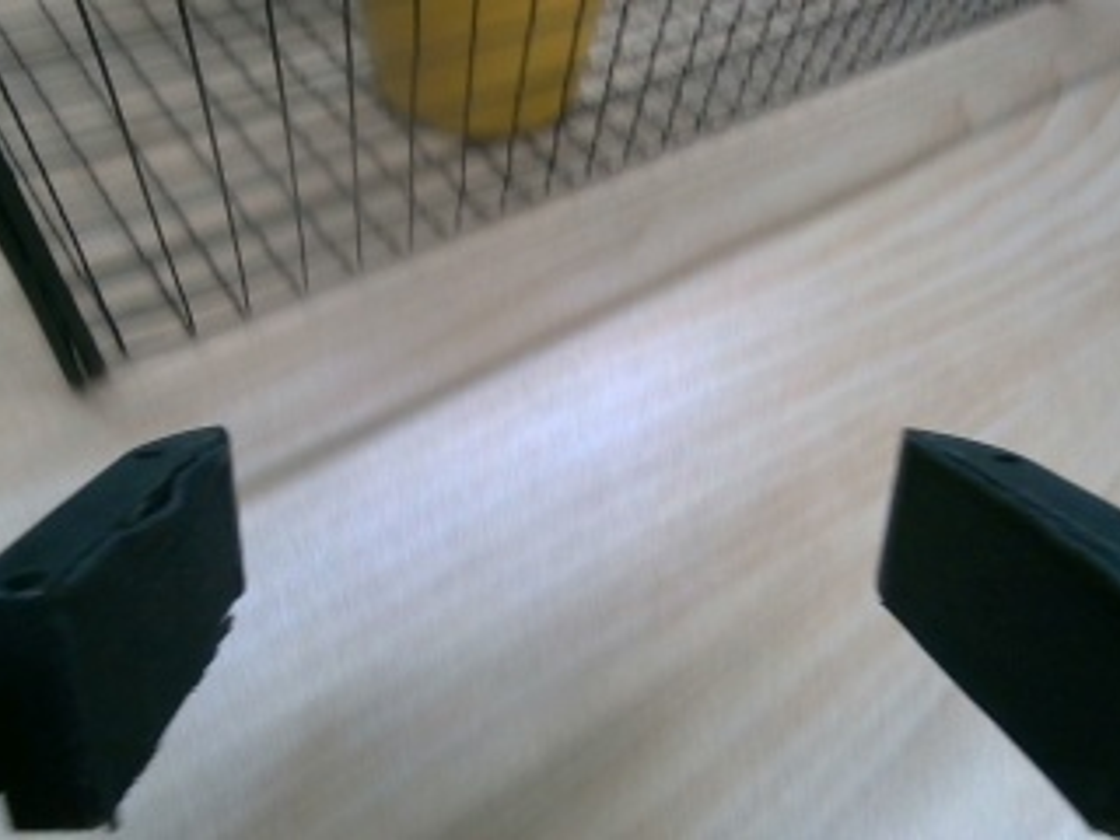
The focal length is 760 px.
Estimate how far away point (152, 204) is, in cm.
18.1
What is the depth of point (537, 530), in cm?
14.5
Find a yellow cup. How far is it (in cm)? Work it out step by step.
Position in the image: (481, 68)
Edges: (376, 70), (579, 70)
Apparent size = 579 - 376 = 203 px
True size ≈ 5.4 cm
Distance = focal length * true size / apparent size = 760 * 5.4 / 203 = 20.2 cm
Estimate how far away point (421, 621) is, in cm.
13.4
